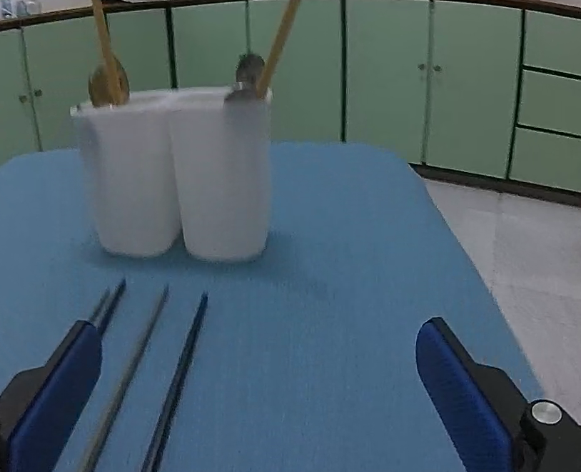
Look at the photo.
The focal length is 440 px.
distance camera point (540, 213)
A. 0.828 meters
B. 1.499 meters
-> B
Now find how far point (487, 455) is from point (293, 167).
A. 0.238 meters
B. 0.456 meters
C. 0.124 meters
D. 0.876 meters
-> B
Can you measure point (145, 239) to point (98, 284)?
A. 0.054 meters
B. 0.026 meters
C. 0.012 meters
D. 0.114 meters
-> A
what is distance of point (569, 146) to the camera
A. 3.026 meters
B. 13.233 meters
C. 6.328 meters
D. 1.447 meters
-> D
From where this photo was taken, how far away is point (293, 167)?
A. 1.303 meters
B. 0.815 meters
C. 0.510 meters
-> C
